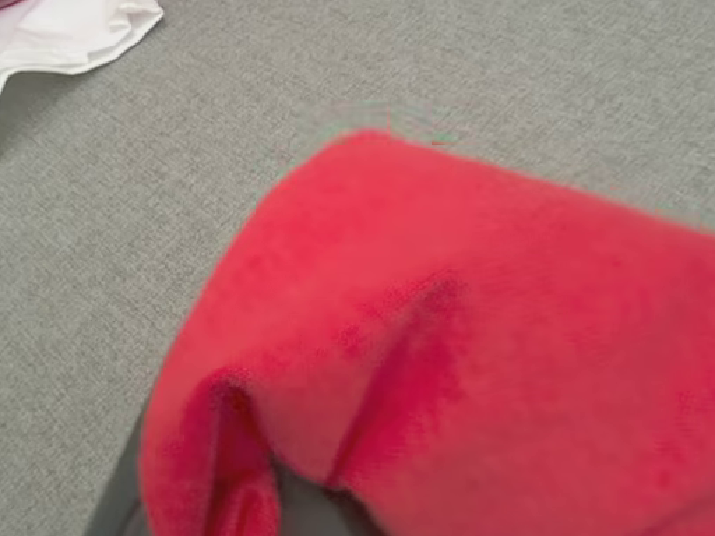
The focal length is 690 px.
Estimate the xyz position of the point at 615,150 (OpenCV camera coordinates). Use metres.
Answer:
(0.073, -0.034, 0.221)

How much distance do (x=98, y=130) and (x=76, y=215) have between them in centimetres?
4.1

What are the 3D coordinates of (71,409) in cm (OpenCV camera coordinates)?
(-8.2, 4.1, 18.8)

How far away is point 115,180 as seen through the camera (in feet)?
0.768

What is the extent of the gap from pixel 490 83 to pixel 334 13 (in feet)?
0.234

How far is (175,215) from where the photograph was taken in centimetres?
22.1

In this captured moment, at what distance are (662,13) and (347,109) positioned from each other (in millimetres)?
112

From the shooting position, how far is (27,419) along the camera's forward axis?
7.44 inches

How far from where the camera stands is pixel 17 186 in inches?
9.41

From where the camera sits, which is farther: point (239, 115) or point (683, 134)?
point (239, 115)

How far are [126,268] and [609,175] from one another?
14.6 centimetres

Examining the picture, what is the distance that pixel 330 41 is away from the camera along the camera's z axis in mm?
265

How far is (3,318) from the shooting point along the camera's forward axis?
0.208m

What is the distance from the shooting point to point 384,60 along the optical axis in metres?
0.254

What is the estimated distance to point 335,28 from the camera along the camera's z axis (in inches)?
10.57
